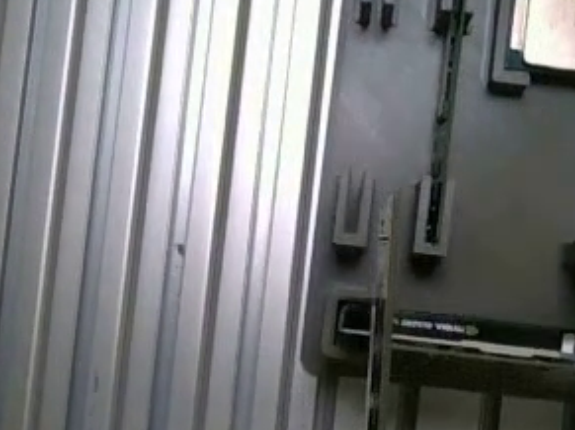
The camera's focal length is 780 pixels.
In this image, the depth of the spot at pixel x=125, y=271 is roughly 37.5 cm.
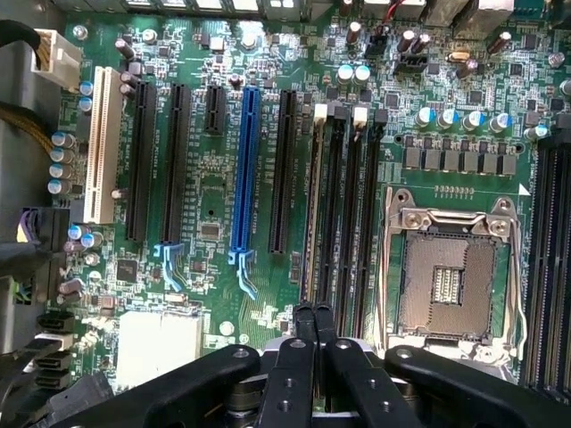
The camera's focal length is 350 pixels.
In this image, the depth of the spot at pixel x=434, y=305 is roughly 19.2 cm.
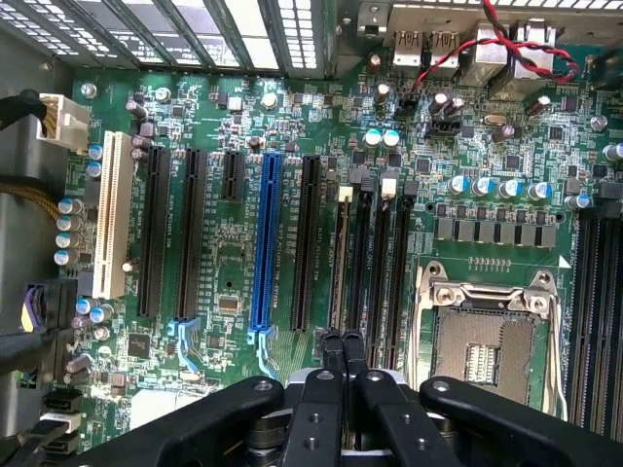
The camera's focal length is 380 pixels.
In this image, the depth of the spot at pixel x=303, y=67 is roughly 19.0 cm.
